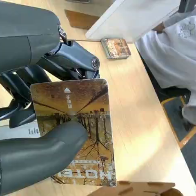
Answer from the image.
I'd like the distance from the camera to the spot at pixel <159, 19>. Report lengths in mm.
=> Estimated at 434 mm.
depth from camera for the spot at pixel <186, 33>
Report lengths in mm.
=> Roughly 511 mm from the viewpoint.
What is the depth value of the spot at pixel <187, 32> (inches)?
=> The depth is 20.1 in.
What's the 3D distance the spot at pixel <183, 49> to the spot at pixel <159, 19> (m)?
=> I get 0.131 m.
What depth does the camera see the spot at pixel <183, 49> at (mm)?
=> Approximately 509 mm.
